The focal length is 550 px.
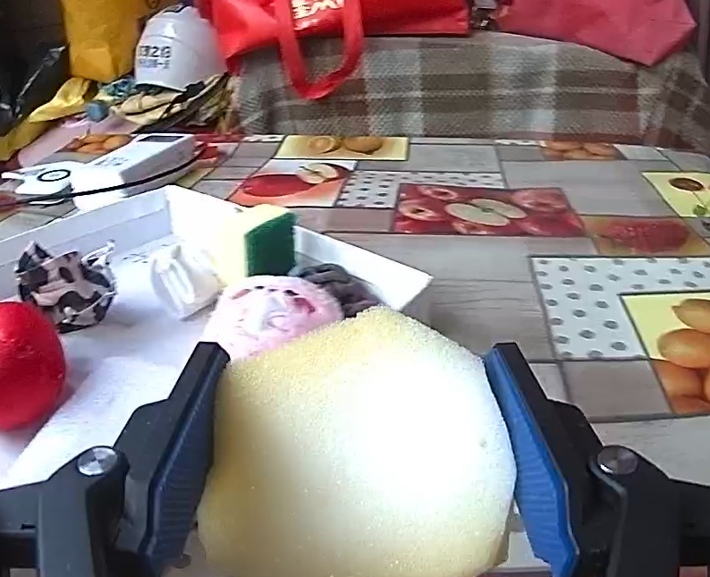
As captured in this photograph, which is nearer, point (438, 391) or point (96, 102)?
point (438, 391)

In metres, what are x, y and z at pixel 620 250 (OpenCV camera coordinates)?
(0.207, -0.025, 0.395)

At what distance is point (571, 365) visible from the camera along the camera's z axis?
284 millimetres

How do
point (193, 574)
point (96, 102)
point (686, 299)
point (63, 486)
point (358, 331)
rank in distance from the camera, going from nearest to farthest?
1. point (63, 486)
2. point (358, 331)
3. point (193, 574)
4. point (686, 299)
5. point (96, 102)

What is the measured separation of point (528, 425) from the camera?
93mm

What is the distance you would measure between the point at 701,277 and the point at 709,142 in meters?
0.486

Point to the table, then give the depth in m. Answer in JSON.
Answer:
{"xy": [674, 284], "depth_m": 0.344}

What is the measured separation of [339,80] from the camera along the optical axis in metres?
0.743

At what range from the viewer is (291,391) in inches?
4.24

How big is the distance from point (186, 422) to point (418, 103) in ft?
2.453

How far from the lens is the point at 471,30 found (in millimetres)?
772

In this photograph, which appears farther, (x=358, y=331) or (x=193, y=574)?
(x=193, y=574)

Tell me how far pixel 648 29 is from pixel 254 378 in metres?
0.738

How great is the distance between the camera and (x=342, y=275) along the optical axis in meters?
0.303

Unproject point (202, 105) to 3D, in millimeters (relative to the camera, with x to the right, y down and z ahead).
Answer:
(-264, -309, 885)

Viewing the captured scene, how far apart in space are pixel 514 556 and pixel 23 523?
16.9 cm

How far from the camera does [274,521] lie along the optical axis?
0.312 feet

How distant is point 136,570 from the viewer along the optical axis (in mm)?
68
